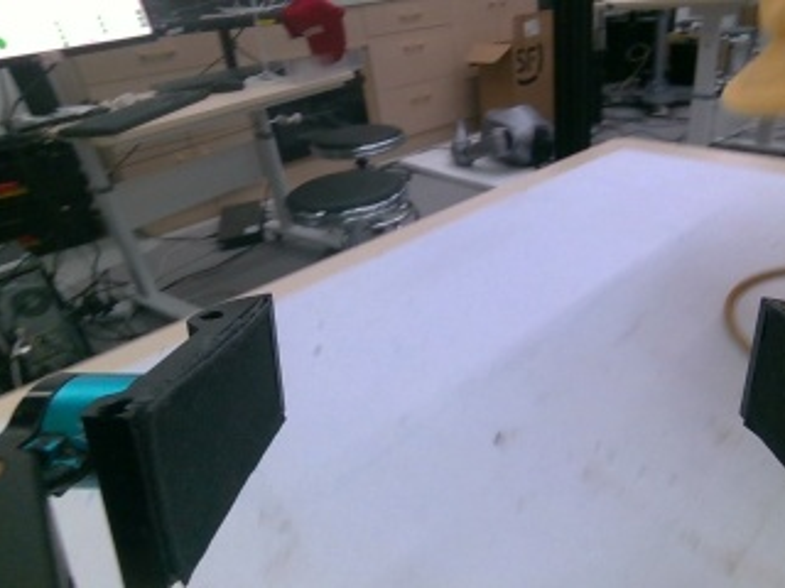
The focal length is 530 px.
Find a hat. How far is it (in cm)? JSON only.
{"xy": [315, 30], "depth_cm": 159.5}
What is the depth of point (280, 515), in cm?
26.0
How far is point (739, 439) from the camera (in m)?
0.273
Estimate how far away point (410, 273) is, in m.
0.465
